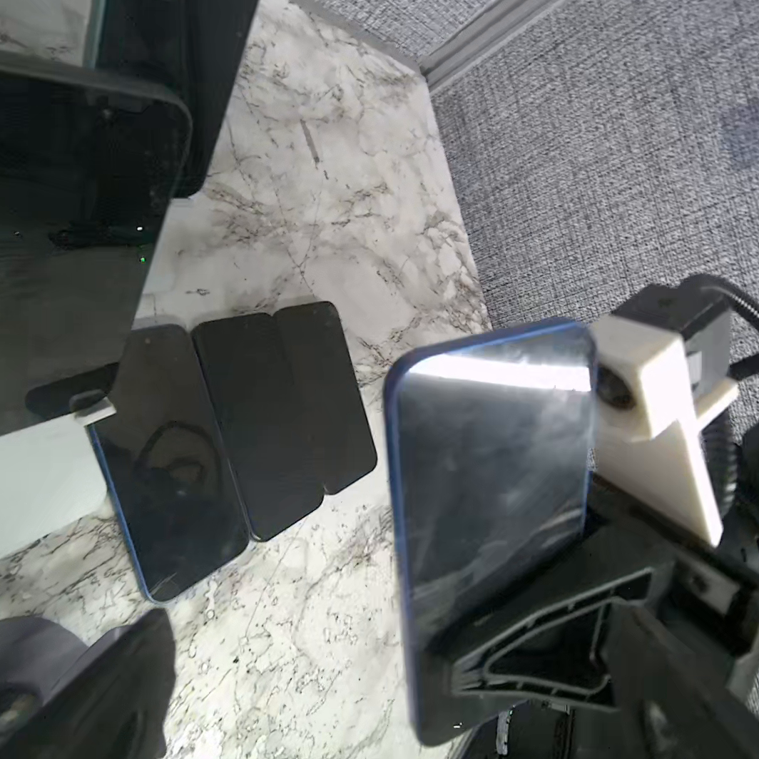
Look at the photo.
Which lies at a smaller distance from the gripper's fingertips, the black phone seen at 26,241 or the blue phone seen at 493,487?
blue phone
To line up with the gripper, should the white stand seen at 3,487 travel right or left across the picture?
right
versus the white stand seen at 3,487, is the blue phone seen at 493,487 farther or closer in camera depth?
closer
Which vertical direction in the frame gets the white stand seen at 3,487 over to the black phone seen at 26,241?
up
